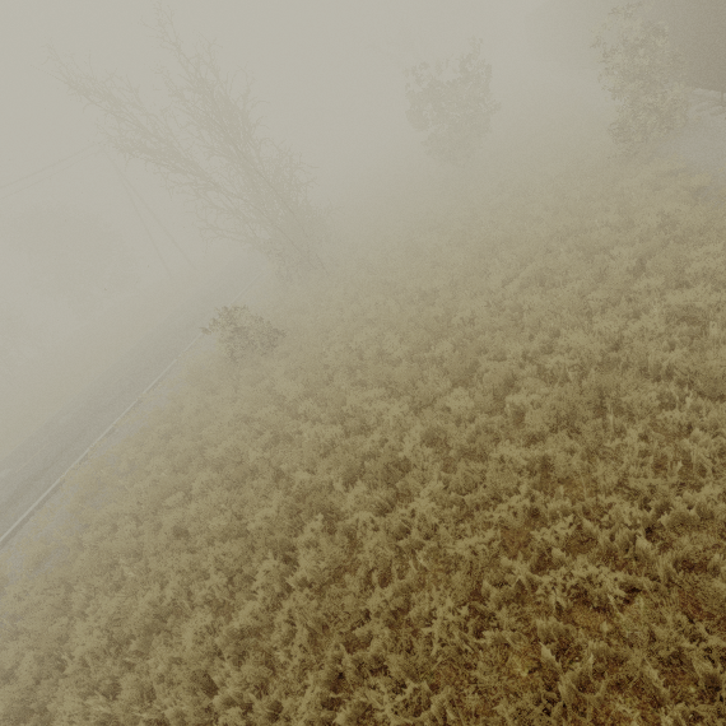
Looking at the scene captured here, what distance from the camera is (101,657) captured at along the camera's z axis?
667 cm

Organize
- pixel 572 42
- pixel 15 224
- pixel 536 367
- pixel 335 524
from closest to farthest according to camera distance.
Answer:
pixel 335 524 < pixel 536 367 < pixel 572 42 < pixel 15 224

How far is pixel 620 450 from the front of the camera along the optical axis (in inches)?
221

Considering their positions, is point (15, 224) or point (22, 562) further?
point (15, 224)

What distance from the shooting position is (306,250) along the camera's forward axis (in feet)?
58.6

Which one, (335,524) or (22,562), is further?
(22,562)

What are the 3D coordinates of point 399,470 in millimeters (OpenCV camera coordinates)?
(650, 1929, 7236)

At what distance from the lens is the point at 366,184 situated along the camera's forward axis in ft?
110

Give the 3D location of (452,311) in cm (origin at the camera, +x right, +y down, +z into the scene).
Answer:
(236, -135, 1076)

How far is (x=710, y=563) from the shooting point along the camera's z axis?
13.9ft

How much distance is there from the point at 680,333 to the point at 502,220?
827 centimetres

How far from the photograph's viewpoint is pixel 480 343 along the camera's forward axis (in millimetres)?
8850

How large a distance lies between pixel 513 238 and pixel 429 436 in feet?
24.2

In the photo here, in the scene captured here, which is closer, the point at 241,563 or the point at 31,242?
the point at 241,563

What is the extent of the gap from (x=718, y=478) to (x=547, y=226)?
31.7 ft

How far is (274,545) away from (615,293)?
324 inches

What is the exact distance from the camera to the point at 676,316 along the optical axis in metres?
7.62

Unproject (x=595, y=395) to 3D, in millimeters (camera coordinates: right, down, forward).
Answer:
(3777, 534, 6621)

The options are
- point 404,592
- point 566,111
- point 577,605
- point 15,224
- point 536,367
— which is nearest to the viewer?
point 577,605

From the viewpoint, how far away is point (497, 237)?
1299 cm

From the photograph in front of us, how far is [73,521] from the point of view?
431 inches
